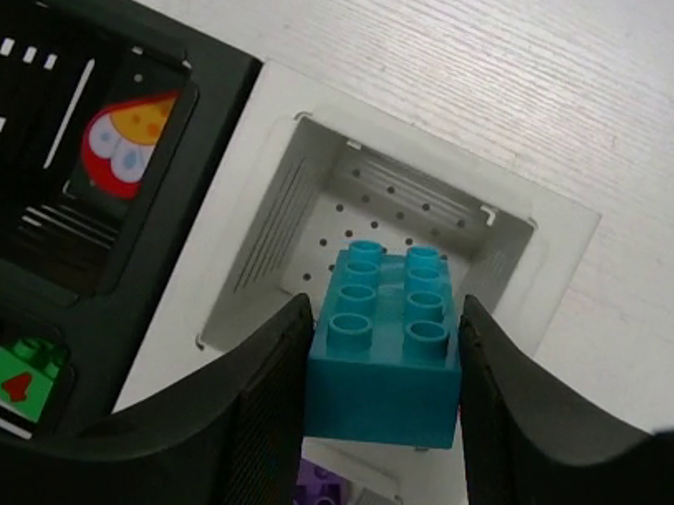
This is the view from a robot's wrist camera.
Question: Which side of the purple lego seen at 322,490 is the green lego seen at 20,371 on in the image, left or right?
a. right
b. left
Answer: b

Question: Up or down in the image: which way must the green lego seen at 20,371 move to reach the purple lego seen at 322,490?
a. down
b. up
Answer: a

